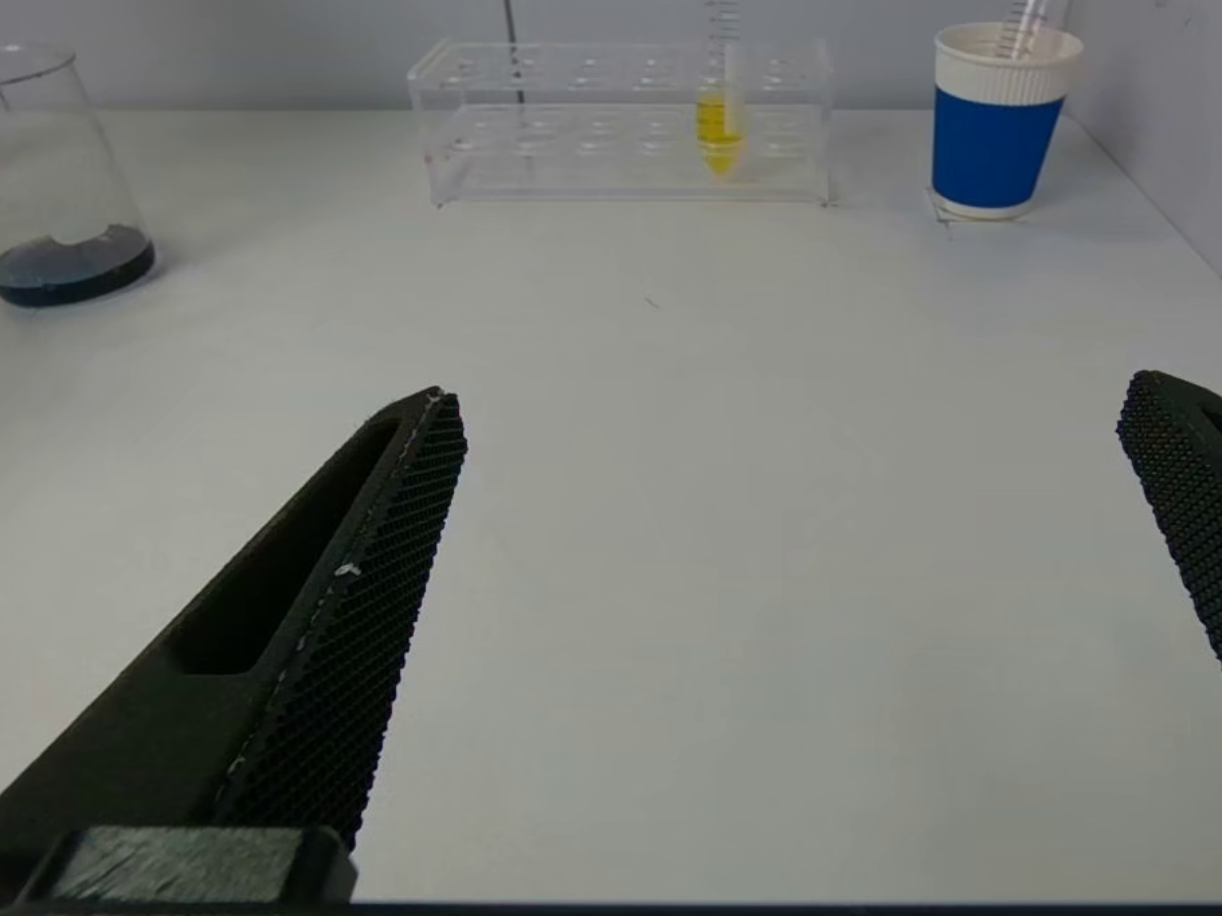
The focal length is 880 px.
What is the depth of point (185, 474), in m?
0.330
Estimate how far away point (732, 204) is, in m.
0.518
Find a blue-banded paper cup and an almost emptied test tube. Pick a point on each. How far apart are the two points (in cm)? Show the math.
Blue-banded paper cup: pixel (1002, 94), depth ≈ 45.0 cm
Almost emptied test tube: pixel (715, 125), depth ≈ 50.0 cm
Difference in the image plane ≈ 14.9 cm
Depth difference = 50.0 − 45.0 = 5.0 cm
Distance = √(difference in the image plane² + depth difference²) = √(14.9² + 5.0²) = 15.7 cm
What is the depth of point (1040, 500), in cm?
31.8
